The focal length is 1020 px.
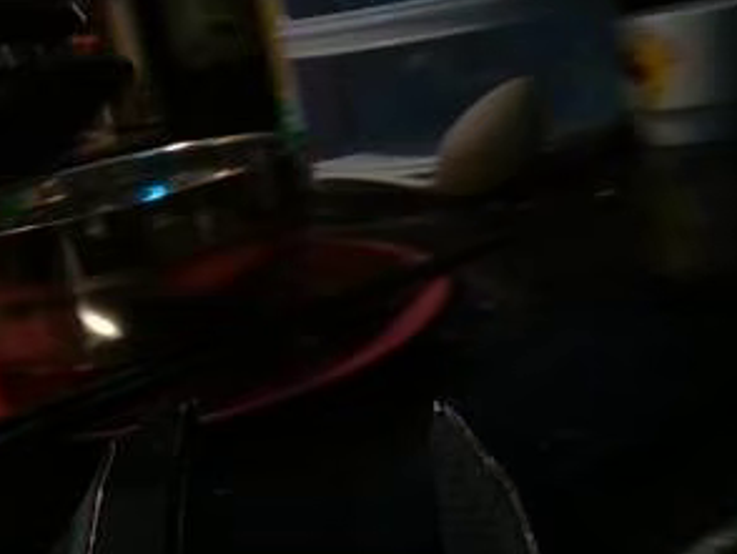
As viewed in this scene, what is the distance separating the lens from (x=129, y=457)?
0.09m

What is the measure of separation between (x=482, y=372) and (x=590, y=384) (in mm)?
38

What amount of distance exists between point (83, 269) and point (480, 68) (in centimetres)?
38.7

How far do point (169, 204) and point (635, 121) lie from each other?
0.42 m

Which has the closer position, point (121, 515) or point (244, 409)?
point (121, 515)

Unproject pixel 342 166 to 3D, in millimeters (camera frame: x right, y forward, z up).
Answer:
(-20, 720, 79)

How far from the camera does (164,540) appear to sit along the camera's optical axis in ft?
0.27

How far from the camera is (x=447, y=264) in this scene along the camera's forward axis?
0.44m

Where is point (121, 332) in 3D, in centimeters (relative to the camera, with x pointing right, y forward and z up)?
(-8.4, 33.7, -1.8)

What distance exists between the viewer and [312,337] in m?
0.36

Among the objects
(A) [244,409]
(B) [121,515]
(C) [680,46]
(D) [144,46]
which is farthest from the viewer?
(D) [144,46]

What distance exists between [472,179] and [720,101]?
0.17 metres

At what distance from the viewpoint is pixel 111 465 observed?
0.09 metres

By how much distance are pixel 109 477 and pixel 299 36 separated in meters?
0.63

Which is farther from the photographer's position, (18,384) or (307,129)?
(307,129)

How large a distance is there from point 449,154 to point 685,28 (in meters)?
0.16

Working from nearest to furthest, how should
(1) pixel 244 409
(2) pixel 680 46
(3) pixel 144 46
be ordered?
1. (1) pixel 244 409
2. (2) pixel 680 46
3. (3) pixel 144 46

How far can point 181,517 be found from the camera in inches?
3.32

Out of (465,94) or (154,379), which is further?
(465,94)

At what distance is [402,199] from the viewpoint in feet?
2.10

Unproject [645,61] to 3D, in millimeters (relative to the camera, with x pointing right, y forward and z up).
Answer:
(167, 648, 133)

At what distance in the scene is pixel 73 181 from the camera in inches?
17.51

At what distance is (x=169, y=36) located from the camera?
904 mm
